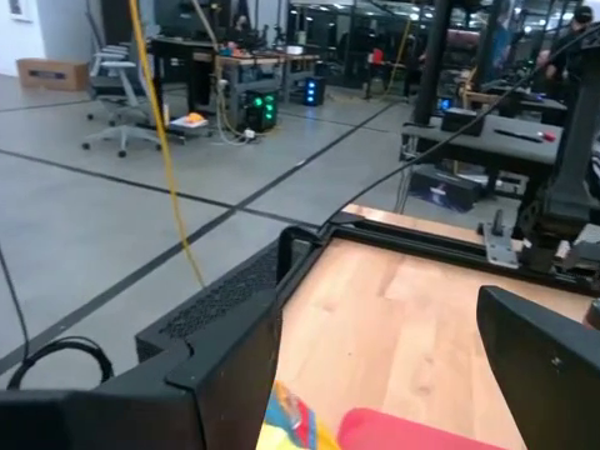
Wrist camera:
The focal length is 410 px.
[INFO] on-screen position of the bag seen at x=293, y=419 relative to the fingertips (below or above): below
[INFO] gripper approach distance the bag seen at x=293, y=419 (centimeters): 8
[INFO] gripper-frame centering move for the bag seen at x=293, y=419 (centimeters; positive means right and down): -4, 12
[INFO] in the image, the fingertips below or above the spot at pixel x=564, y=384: above
